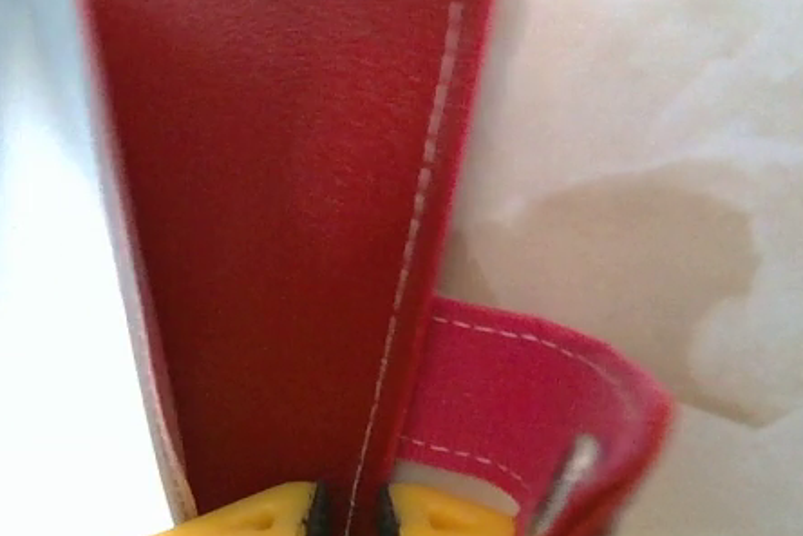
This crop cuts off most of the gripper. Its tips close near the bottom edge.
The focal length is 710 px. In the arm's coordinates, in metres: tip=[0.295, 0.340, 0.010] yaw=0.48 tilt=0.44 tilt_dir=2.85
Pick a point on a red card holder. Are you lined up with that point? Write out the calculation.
Red card holder: pixel (281, 169)
Spot straight below the gripper: (355, 517)
Offset right in the image ≈ -0.008 m
Offset up in the image ≈ 0.046 m
Image right, in the arm's axes = (cos(yaw), sin(yaw)) = (cos(0.48), sin(0.48)) = (0.887, 0.462)
Image up, in the arm's axes = (-sin(yaw), cos(yaw)) = (-0.462, 0.887)
Move = offset right · image right + offset up · image up = -0.008 · (0.887, 0.462) + 0.046 · (-0.462, 0.887) = (-0.028, 0.037) m
Target = tip + move = (0.295, 0.340) + (-0.028, 0.037) = (0.267, 0.377) m
Distance to move = √((-0.028)² + 0.037²) = 0.046 m
Lined up (within 0.02 m)? 0.046 ≥ 0.02, so no
